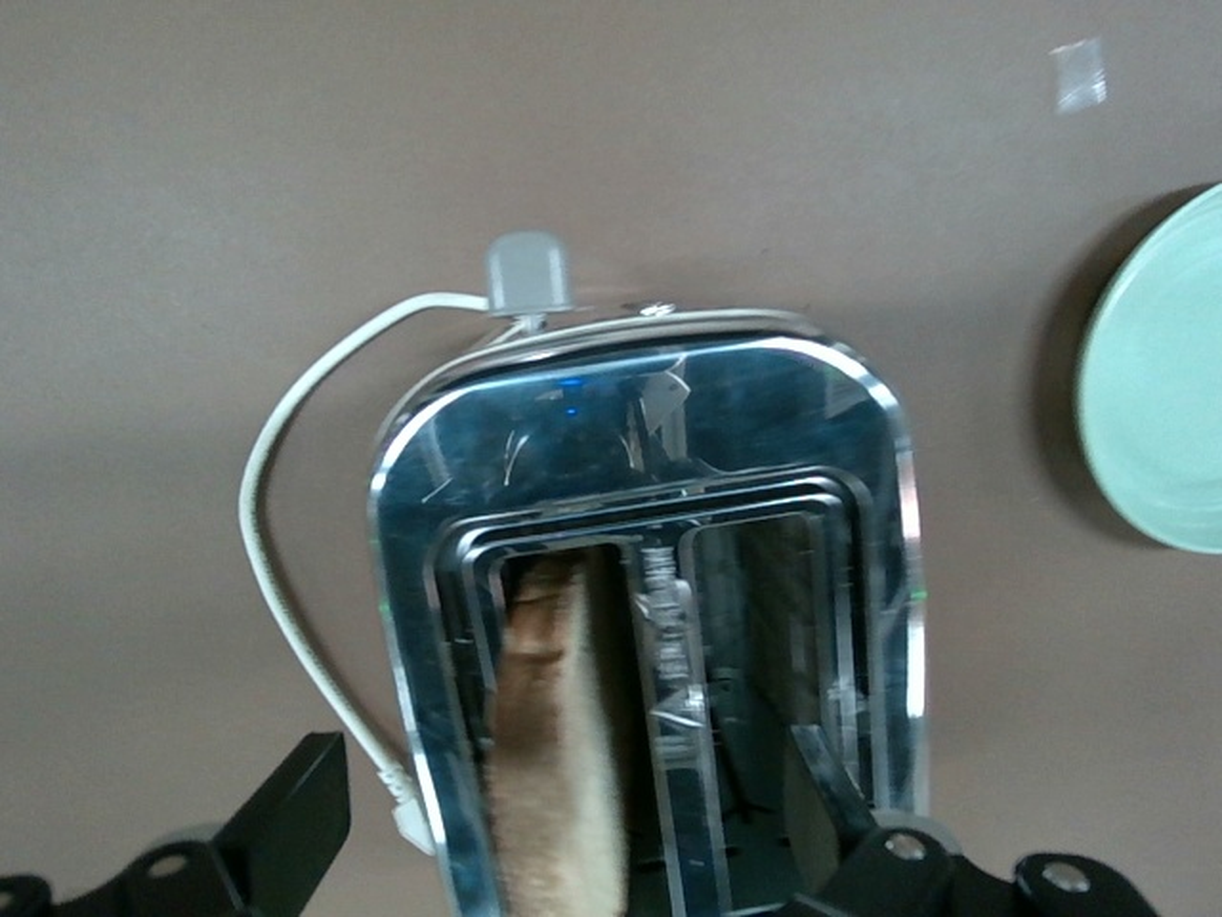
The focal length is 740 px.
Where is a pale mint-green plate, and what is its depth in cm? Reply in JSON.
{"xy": [1152, 358], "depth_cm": 38.2}
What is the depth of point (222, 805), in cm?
40.6
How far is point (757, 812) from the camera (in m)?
0.252
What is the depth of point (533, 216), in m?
0.350
